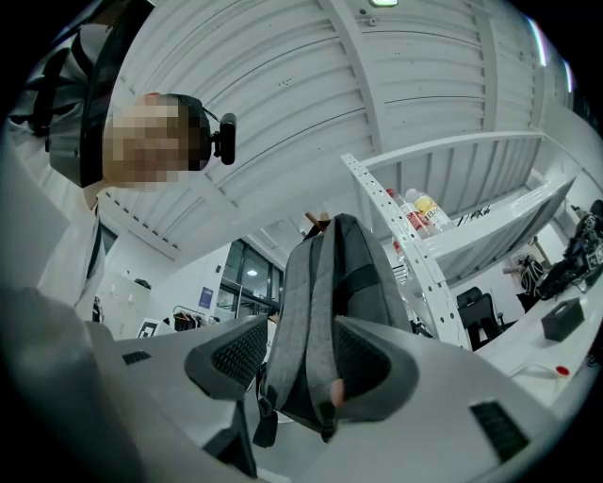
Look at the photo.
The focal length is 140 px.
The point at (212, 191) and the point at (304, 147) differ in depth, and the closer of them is the point at (304, 147).
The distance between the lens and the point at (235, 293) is 12.9 ft.
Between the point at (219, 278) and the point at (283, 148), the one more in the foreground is the point at (283, 148).
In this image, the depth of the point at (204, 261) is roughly 10.1 ft.
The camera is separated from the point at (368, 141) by 4.0 ft.
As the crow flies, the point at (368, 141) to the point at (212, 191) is 6.0 ft.
